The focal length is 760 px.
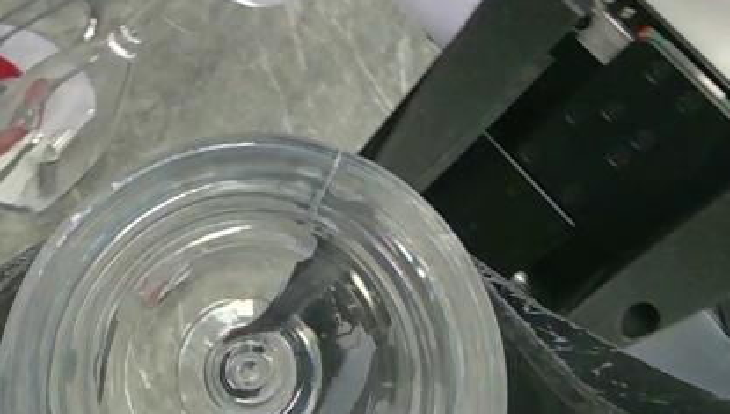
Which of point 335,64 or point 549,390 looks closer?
point 549,390

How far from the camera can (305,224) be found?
0.327 ft

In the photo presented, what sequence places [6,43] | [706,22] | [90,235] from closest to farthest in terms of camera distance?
[90,235] < [706,22] < [6,43]

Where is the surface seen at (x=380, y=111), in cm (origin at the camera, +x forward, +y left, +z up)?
(78.5, -1.5, 9.8)

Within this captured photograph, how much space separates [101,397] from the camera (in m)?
0.090

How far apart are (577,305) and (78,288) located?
136 millimetres

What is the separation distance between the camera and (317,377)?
0.325ft

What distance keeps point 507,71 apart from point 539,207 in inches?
1.50

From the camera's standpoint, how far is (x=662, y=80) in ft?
0.600

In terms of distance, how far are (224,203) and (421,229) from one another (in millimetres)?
26

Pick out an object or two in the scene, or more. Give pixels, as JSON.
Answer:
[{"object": "clear wine glass", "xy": [252, 370]}]

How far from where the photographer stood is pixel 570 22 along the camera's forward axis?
7.03 inches

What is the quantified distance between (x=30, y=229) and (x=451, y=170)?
1.326 ft

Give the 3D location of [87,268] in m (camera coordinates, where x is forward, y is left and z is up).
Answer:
(0.089, 0.034, -0.007)

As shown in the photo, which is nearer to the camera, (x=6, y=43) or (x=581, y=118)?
(x=581, y=118)

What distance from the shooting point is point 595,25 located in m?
0.188

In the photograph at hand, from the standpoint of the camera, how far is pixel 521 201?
203 millimetres

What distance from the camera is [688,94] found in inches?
7.16
